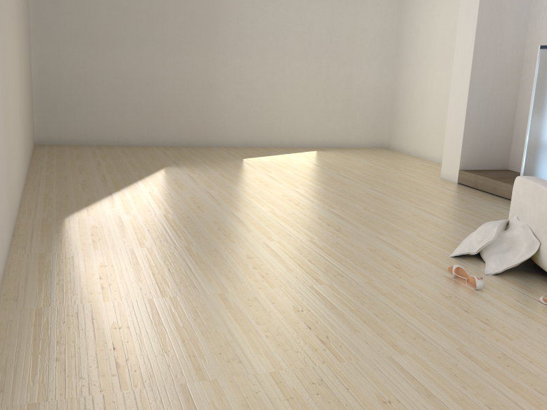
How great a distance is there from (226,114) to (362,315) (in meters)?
6.40

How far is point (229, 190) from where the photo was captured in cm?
599

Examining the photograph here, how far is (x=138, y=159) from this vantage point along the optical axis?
24.9ft

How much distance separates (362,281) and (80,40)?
6.18 meters

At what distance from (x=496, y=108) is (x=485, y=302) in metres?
4.28

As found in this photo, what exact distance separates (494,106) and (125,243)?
188 inches

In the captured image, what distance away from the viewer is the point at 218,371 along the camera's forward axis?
2.45m

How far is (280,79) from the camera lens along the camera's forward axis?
9228 millimetres

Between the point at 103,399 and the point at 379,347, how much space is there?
1.21 meters

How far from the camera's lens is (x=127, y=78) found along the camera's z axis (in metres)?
8.51

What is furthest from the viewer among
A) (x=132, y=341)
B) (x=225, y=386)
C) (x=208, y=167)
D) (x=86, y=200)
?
(x=208, y=167)

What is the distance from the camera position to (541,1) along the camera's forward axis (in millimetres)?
6680

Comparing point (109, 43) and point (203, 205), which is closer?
point (203, 205)

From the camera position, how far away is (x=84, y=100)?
331 inches

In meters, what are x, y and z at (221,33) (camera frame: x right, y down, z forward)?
(-0.74, -2.47, 8.79)

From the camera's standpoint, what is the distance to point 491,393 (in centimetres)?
236

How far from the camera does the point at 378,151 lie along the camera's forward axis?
9.58 meters

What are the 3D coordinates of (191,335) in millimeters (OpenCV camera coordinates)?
(-371, 591, 2765)

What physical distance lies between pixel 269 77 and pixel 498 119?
355 cm

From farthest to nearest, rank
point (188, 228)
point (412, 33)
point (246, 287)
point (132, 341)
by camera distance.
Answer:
point (412, 33) → point (188, 228) → point (246, 287) → point (132, 341)

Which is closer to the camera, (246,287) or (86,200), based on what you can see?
(246,287)

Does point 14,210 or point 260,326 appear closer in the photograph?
point 260,326

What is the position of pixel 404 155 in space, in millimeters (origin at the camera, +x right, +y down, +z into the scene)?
(2001, -755, 9256)
